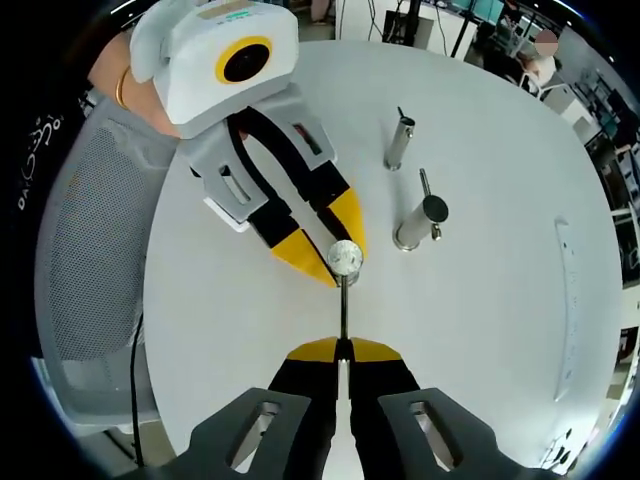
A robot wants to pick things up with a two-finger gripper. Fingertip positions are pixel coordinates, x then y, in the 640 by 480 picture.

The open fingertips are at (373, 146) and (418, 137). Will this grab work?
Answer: Yes

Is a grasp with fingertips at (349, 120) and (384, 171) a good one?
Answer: No

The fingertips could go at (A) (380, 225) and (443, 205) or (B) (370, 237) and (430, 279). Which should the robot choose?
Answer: A

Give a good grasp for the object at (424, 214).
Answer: [[382, 203], [454, 233]]

